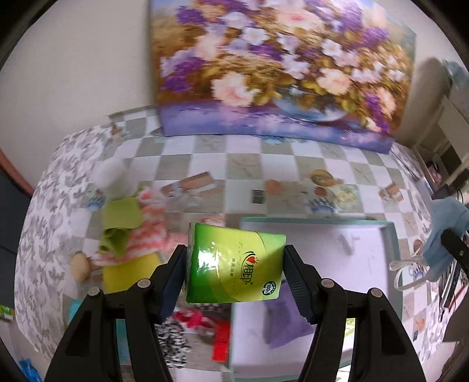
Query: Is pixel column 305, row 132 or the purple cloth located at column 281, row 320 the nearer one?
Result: the purple cloth located at column 281, row 320
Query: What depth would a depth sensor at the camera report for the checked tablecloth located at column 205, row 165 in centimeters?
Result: 32.5 cm
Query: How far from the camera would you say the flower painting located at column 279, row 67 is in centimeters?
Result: 25.4 cm
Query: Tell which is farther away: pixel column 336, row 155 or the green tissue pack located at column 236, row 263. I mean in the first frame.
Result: pixel column 336, row 155
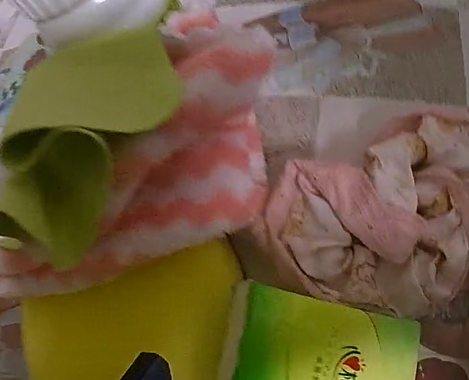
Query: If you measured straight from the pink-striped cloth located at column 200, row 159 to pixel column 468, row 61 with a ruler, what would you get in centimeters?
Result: 13.6 cm
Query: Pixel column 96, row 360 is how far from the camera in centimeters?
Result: 14.0 cm
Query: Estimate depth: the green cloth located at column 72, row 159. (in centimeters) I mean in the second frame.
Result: 10.8 cm
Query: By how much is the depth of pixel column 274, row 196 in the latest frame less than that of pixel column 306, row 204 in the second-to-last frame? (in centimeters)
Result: 13.7 cm
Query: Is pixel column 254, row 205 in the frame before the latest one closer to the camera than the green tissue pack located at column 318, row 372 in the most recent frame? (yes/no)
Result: no
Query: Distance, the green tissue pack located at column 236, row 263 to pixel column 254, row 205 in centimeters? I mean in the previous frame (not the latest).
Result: 19.3 cm
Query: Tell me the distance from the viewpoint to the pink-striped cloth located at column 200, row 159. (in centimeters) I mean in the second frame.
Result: 13.7 cm
